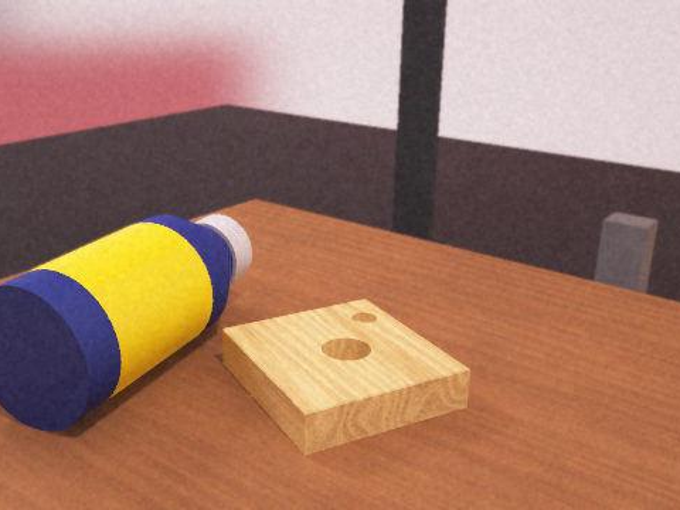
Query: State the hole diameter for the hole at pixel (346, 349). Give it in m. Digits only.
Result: 0.017
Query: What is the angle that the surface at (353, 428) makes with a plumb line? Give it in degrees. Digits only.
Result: 0
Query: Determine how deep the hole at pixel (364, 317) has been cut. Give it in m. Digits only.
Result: 0.003
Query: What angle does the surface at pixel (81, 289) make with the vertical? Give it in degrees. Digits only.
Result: 59
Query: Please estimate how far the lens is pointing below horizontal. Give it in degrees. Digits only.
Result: 20
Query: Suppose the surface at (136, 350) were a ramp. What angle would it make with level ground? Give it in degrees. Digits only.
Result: 86
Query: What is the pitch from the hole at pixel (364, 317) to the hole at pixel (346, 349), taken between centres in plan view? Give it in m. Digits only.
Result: 0.027
